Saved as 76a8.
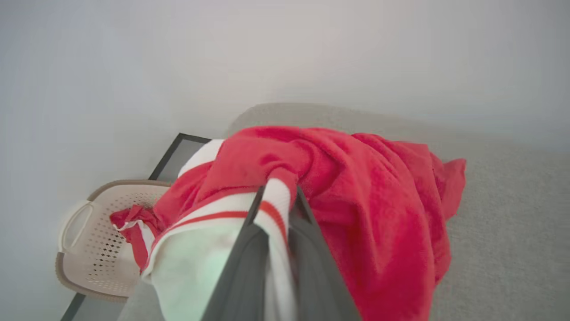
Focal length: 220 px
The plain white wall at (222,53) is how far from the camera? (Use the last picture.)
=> 415 mm
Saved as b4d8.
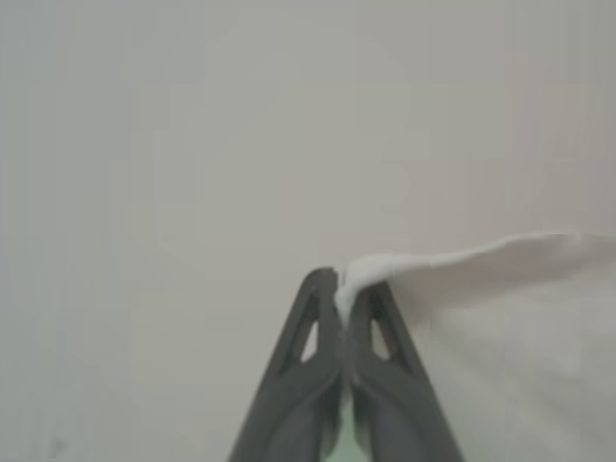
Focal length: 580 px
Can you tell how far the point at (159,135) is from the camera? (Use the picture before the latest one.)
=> 668 mm
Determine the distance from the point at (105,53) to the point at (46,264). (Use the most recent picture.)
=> 116 mm
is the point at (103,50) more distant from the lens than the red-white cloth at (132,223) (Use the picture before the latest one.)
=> no
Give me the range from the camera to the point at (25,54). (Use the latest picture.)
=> 307 mm
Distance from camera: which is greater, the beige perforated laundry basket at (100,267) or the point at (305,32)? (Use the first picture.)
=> the beige perforated laundry basket at (100,267)
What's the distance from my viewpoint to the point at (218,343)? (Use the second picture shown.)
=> 283 mm
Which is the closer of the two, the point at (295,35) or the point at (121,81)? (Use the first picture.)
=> the point at (295,35)
